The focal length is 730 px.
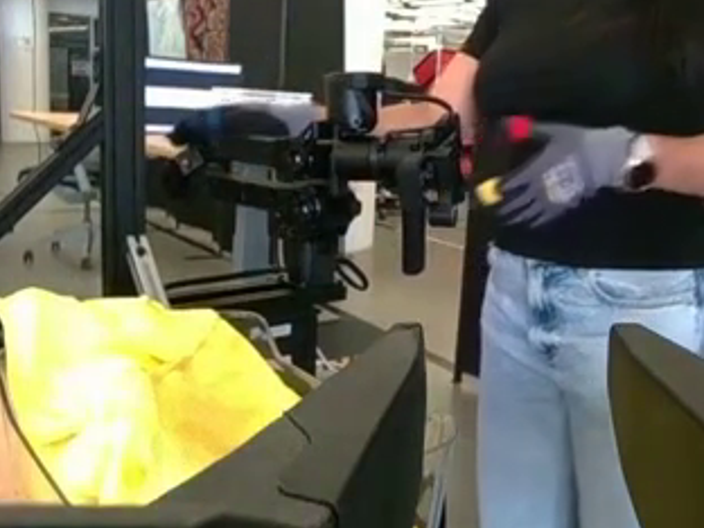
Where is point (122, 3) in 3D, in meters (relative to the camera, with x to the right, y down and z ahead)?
(-0.223, -0.258, 0.744)

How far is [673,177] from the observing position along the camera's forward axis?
0.748m

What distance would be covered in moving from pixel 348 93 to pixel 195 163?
0.319 meters

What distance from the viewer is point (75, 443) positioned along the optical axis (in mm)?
375

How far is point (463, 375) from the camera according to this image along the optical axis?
3.065m

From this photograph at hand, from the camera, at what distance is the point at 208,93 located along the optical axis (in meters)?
2.681

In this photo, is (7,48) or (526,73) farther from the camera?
(7,48)

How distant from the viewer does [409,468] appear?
0.090m

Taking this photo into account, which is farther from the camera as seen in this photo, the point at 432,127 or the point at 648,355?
the point at 432,127

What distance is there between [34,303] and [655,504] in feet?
1.510

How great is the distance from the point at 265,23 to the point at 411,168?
369.7 centimetres

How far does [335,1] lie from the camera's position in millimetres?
4451

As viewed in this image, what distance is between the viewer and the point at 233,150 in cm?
104.6

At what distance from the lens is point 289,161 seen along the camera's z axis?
944 millimetres

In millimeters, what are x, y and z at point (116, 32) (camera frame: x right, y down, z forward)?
(-231, -231, 751)

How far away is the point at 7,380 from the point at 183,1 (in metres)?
5.011

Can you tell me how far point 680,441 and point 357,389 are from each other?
3.6cm

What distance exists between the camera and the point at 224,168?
106.7 centimetres

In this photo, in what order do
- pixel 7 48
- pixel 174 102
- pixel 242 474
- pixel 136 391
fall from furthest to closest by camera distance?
pixel 7 48 → pixel 174 102 → pixel 136 391 → pixel 242 474

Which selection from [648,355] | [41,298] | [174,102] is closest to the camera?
[648,355]

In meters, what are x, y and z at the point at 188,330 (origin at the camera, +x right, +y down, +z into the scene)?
(-0.095, 0.039, 0.453)

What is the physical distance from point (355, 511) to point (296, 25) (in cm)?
441.4

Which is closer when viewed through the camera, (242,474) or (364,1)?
(242,474)
